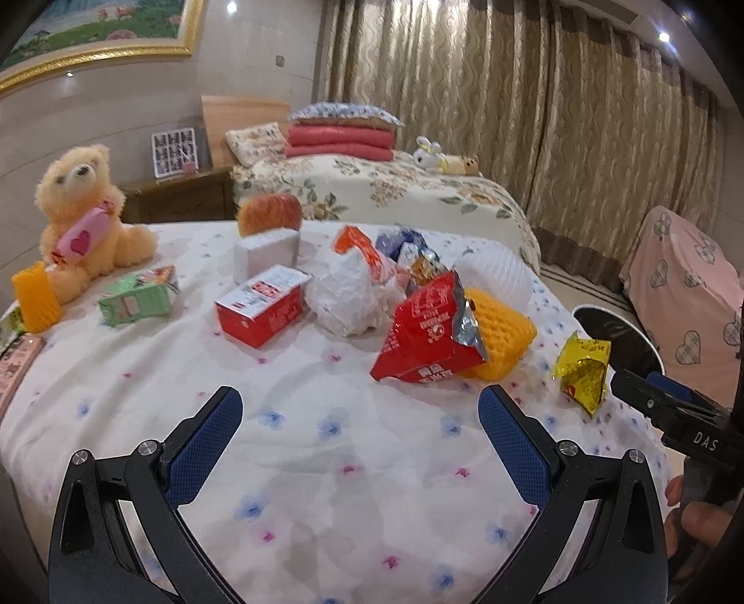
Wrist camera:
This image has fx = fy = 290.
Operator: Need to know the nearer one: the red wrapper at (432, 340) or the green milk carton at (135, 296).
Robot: That would be the red wrapper.
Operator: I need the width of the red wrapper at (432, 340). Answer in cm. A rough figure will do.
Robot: That'd be about 7 centimeters.
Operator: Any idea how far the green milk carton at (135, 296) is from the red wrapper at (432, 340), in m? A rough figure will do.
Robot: Somewhere around 0.26 meters.
